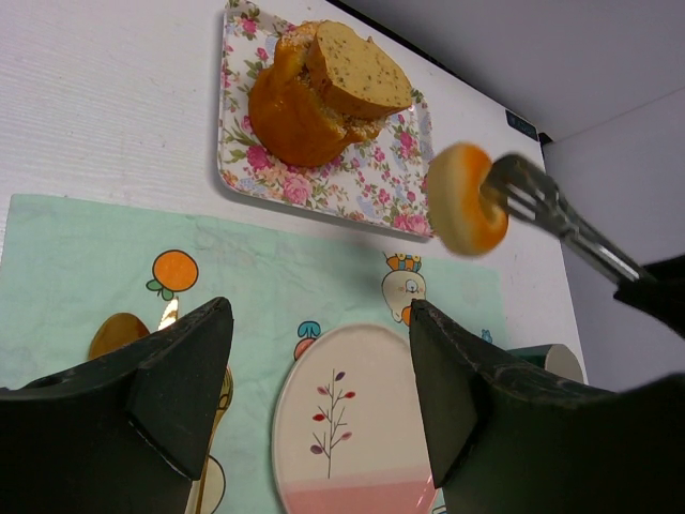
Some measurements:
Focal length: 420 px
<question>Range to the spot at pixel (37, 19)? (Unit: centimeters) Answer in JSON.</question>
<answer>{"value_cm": 31.5}</answer>
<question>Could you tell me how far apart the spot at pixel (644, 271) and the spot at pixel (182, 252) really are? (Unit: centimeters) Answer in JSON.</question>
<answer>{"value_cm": 38.3}</answer>
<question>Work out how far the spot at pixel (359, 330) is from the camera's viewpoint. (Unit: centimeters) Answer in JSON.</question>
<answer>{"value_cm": 42.3}</answer>
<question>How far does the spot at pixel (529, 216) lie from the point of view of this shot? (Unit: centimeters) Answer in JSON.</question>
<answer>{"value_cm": 35.5}</answer>
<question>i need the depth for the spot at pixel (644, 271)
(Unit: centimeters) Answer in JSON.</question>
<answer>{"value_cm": 34.8}</answer>
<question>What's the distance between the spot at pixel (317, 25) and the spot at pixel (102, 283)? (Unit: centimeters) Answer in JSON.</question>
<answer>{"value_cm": 27.7}</answer>
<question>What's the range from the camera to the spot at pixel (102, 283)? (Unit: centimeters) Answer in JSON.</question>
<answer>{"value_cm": 29.8}</answer>
